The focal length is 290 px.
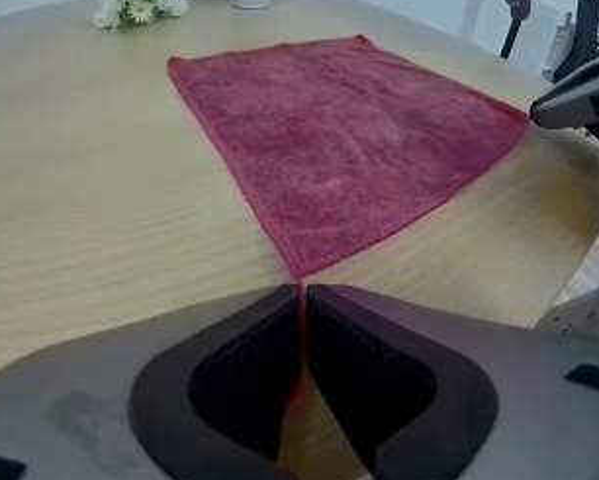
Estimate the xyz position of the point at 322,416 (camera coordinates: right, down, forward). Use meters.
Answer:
(0.010, 0.079, 0.132)

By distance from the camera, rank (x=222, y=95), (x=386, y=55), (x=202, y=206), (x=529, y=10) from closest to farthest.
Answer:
1. (x=202, y=206)
2. (x=222, y=95)
3. (x=386, y=55)
4. (x=529, y=10)

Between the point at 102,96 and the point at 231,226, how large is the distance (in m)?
0.194

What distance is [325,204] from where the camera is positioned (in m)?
0.164

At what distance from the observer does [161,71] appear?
9.90 inches

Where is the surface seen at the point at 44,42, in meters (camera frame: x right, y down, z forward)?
(-0.404, -0.270, 0.297)

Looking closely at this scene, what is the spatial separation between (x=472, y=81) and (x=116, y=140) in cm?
39.0

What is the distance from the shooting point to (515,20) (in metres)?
1.007

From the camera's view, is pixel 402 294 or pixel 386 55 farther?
pixel 386 55

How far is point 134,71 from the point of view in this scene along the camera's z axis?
9.75 inches

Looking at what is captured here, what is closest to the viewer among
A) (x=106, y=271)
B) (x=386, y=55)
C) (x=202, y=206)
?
(x=106, y=271)

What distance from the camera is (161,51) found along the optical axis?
0.930 feet

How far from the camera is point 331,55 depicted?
0.302 metres

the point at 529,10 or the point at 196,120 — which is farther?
the point at 529,10

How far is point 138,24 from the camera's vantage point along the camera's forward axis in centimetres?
34.9

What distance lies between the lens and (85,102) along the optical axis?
20.6cm

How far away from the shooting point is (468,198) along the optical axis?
0.580ft

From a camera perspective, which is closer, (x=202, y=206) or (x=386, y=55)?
(x=202, y=206)

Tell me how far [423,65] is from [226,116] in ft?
0.896

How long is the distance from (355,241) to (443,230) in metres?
0.053

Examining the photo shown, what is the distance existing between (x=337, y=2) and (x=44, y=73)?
61.5cm

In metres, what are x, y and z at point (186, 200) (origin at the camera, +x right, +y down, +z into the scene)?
(-0.062, -0.020, 0.158)

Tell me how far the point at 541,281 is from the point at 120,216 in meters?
0.230
